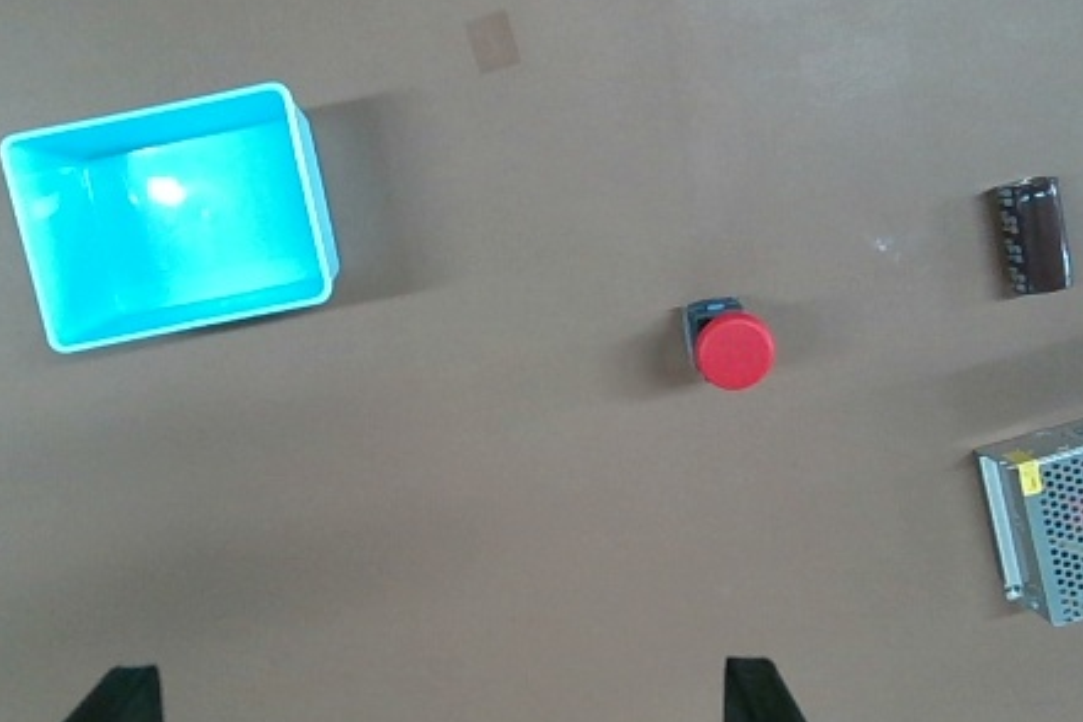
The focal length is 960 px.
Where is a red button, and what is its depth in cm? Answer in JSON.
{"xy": [733, 352], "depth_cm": 47.9}
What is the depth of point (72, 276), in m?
0.50
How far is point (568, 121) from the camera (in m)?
0.53
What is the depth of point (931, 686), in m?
0.58
